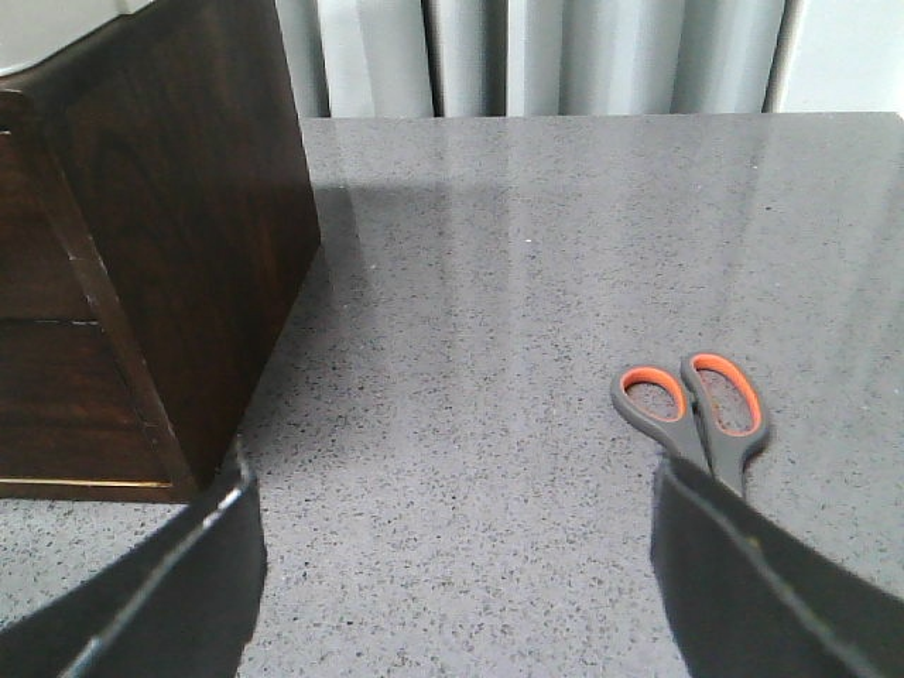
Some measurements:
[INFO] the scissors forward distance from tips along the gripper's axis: 0.206 m.
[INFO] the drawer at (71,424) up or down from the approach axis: Down.
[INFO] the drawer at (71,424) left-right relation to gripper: Left.
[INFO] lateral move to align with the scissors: Right by 0.120 m.
